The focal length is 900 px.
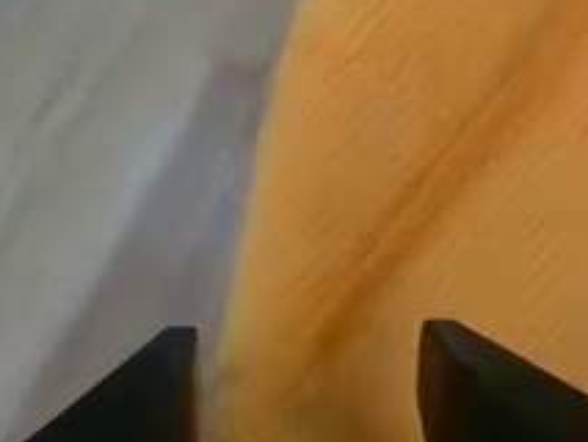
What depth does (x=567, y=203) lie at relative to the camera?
131mm

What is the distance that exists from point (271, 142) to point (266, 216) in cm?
1.1

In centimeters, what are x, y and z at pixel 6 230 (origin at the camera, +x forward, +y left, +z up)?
(14.4, 4.8, -0.2)

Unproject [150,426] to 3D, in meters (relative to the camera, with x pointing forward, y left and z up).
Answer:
(0.076, 0.012, -0.018)

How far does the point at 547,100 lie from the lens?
0.438 ft

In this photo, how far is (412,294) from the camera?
13.2 cm

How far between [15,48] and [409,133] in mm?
69

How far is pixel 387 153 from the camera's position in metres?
0.131

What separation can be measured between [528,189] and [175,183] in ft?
0.174

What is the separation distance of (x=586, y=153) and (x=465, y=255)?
2.3 centimetres

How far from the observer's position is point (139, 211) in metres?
0.141

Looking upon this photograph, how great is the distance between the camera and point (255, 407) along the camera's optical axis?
0.129m

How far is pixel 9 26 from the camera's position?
149mm

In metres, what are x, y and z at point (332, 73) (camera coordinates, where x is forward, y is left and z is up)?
(0.132, -0.005, 0.022)

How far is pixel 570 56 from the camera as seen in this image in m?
0.134

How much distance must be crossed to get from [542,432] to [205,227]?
0.239 feet

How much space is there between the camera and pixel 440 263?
132 mm

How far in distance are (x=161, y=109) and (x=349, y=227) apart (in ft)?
0.120
